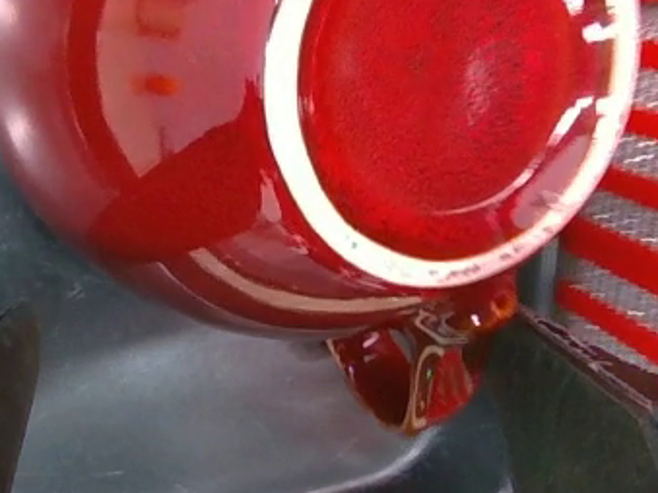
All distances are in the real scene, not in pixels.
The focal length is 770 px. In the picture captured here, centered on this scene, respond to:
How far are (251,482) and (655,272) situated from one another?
0.362 ft

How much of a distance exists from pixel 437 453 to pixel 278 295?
131 millimetres

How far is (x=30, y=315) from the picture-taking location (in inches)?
5.57

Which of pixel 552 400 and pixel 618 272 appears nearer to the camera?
pixel 552 400

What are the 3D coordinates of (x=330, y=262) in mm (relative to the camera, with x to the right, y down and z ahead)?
(0, 2, 97)

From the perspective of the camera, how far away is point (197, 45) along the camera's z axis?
9.0 cm

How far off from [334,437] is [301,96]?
0.456ft

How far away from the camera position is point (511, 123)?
0.330 ft

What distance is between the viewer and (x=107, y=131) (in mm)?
101

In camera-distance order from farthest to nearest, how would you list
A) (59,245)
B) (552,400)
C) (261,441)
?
1. (261,441)
2. (59,245)
3. (552,400)

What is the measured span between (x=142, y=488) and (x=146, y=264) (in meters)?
0.095

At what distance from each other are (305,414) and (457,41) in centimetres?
12.9

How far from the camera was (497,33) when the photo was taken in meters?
0.096

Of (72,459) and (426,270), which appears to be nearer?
(426,270)

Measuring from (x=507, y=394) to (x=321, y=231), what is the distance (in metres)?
0.063

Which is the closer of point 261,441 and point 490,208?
point 490,208

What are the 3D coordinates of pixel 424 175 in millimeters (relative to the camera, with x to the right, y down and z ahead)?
(12, -9, 97)

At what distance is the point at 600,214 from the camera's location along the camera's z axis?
18.3 cm

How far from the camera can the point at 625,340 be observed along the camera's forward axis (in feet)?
0.586

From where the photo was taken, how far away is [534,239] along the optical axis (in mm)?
108

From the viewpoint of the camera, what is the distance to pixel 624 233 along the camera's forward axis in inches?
6.94

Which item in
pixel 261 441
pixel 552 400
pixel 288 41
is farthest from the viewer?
pixel 261 441

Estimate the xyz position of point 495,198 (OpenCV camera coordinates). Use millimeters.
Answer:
(22, -6, 103)
